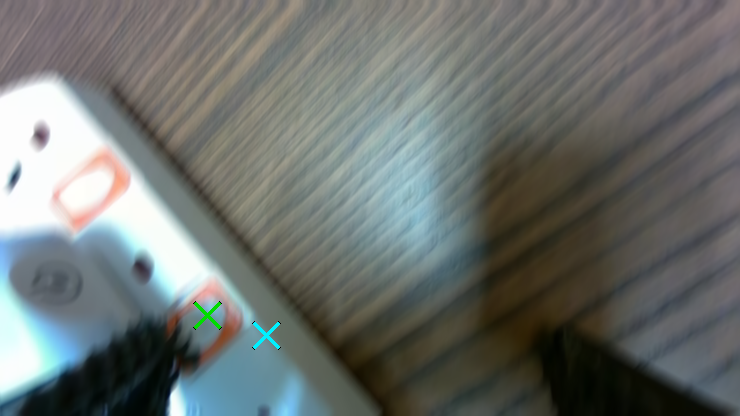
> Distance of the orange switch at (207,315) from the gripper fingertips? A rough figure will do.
approx. 46 mm
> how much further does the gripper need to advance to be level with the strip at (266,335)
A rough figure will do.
approx. 7 mm
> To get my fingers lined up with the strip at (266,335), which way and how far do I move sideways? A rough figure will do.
28 mm left
